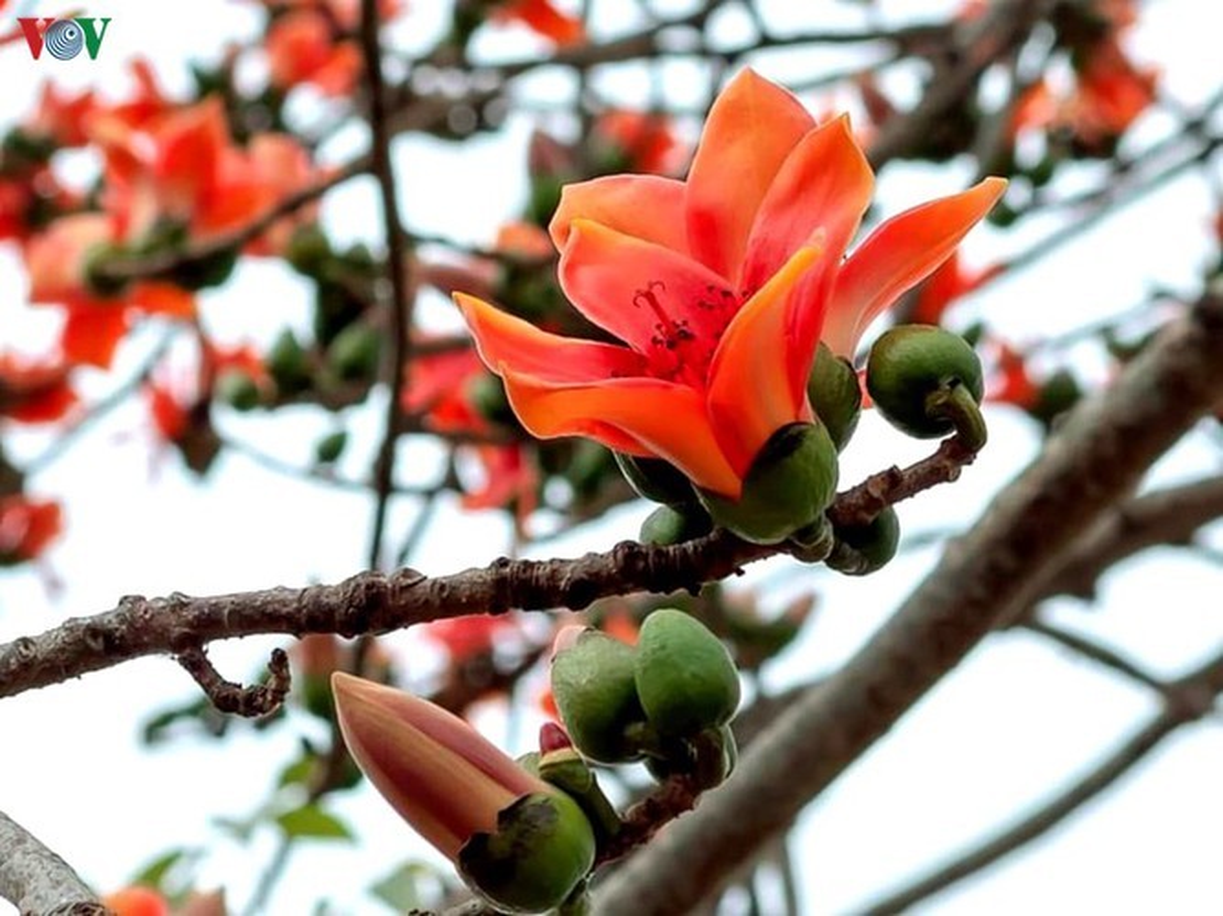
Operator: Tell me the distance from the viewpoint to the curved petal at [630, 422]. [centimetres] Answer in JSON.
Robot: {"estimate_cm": 55.2}
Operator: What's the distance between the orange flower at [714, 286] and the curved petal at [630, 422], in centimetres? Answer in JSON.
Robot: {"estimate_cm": 4.8}
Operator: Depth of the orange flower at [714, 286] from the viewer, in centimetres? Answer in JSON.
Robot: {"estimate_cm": 58.6}
